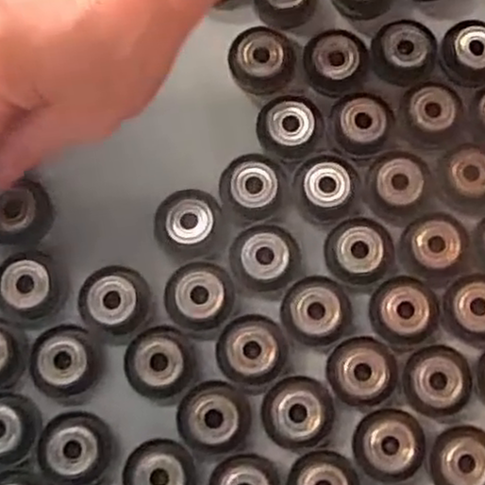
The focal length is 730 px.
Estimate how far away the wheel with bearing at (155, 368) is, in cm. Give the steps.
Edge pixels: (159, 327), (159, 400)
True span ≈ 3.3 cm
Span in pixels = 400 - 327 = 73 px
Distance from the camera = focal length * true span / span in pixels = 730 * 3.3 / 73 = 33.0 cm
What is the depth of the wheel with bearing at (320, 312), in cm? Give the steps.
Edge pixels: (280, 312), (351, 312)
True span ≈ 3.2 cm
Span in pixels = 351 - 280 = 71 px
Distance from the camera = focal length * true span / span in pixels = 730 * 3.2 / 71 = 32.9 cm
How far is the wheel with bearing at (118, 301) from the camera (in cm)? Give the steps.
Edge pixels: (78, 301), (149, 301)
True span ≈ 3.2 cm
Span in pixels = 149 - 78 = 71 px
Distance from the camera = focal length * true span / span in pixels = 730 * 3.2 / 71 = 32.9 cm
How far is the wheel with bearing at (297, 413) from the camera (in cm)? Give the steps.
Edge pixels: (261, 413), (334, 413)
True span ≈ 3.2 cm
Span in pixels = 334 - 261 = 73 px
Distance from the camera = focal length * true span / span in pixels = 730 * 3.2 / 73 = 32.0 cm
